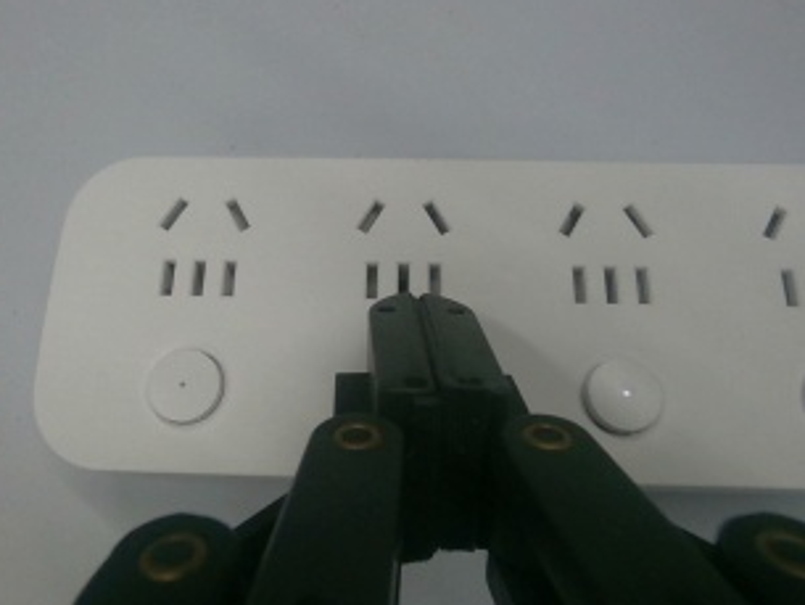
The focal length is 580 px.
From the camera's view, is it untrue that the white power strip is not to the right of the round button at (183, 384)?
Yes.
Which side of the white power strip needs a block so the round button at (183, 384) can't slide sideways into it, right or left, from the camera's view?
Left.
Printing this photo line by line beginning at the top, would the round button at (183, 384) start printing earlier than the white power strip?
No.
